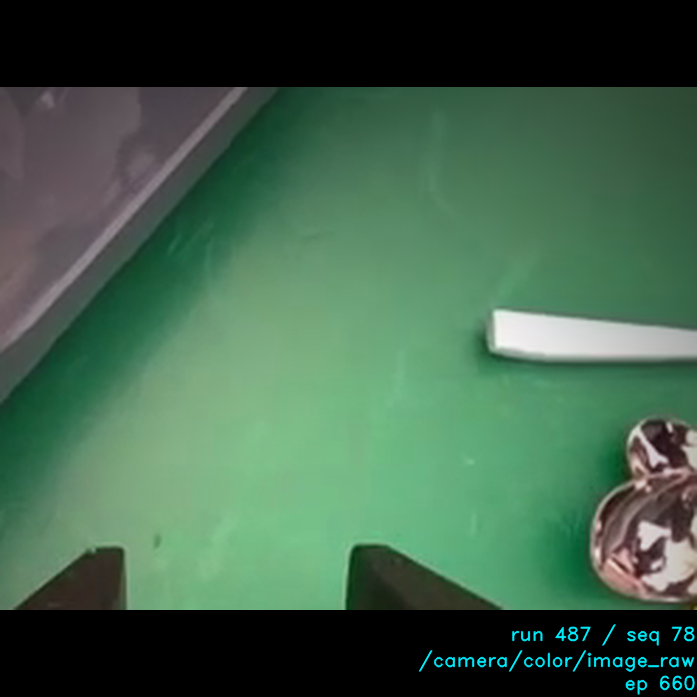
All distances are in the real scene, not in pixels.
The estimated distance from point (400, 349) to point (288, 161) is 7.9 cm.
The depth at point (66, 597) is 8.4 cm.
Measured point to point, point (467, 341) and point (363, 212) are 5.9 cm apart.
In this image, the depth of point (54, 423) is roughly 28.0 cm.
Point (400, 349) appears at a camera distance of 32.2 cm.
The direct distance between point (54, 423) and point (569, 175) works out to 20.9 cm.
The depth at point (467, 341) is 33.0 cm.
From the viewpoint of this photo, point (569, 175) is 36.5 cm away.
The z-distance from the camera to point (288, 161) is 33.7 cm.
